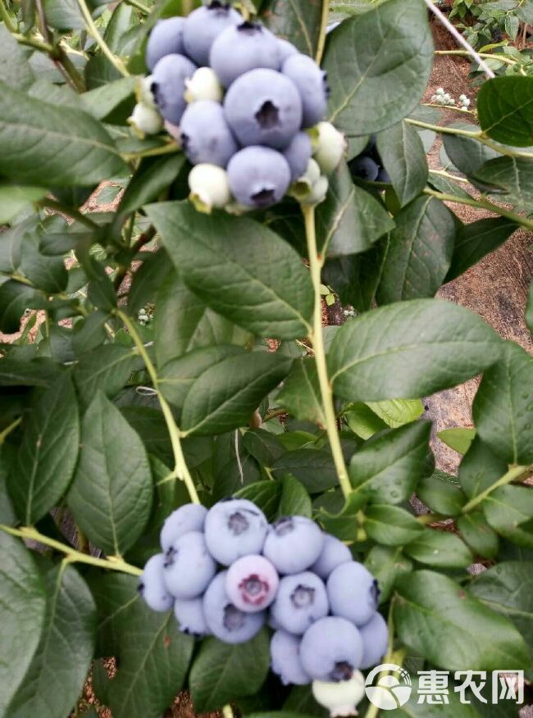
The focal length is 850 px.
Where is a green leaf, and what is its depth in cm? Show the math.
Location: (410, 350)
Opposite edges: (330, 365), (495, 335)
Apparent span = √((495 - 330)² + (365 - 335)²) = 168 px
Physical span ≈ 4.1 cm
Depth = focal length · physical span / apparent span = 850 · 4.1 / 168 = 20.7 cm
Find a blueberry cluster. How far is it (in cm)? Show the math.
Location: (267, 589)
Opposite edges: (161, 540), (385, 641)
Apparent span = √((385 - 161)² + (641 - 540)²) = 246 px
Physical span ≈ 5.2 cm
Depth = focal length · physical span / apparent span = 850 · 5.2 / 246 = 18.0 cm
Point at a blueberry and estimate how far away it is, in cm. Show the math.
Location: (263, 109)
Opposite edges: (240, 76), (289, 143)
Apparent span = √((289 - 240)² + (143 - 76)²) = 83 px
Physical span ≈ 1.6 cm
Depth = focal length · physical span / apparent span = 850 · 1.6 / 83 = 16.4 cm
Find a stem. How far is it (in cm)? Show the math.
Location: (321, 352)
Opposite edges: (307, 206), (346, 497)
Apparent span = √((346 - 307)² + (497 - 206)²) = 294 px
Physical span ≈ 7.3 cm
Depth = focal length · physical span / apparent span = 850 · 7.3 / 294 = 21.1 cm
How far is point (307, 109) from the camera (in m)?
0.175
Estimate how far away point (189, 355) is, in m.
0.228
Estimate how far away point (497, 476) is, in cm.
23.5
